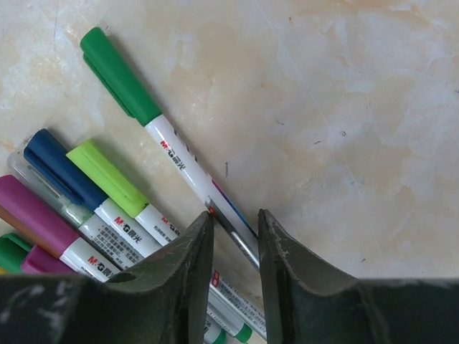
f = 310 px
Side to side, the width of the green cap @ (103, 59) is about 1.3 centimeters.
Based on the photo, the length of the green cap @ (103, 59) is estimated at 4.2 centimeters.
